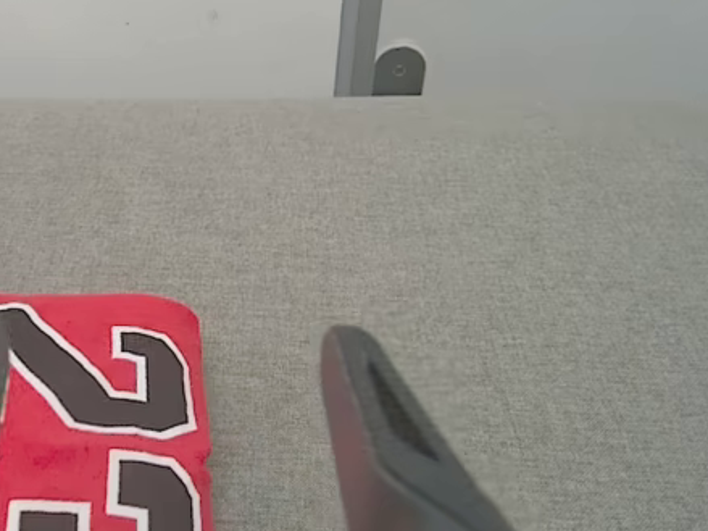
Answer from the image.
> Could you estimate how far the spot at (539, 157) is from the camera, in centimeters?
40.6 cm
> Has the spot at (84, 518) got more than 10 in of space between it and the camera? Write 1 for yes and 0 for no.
0
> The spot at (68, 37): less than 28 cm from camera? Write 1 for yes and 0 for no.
0
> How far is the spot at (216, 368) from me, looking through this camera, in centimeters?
27.5 cm
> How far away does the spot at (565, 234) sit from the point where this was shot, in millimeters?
356 mm
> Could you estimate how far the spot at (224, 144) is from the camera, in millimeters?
390 mm
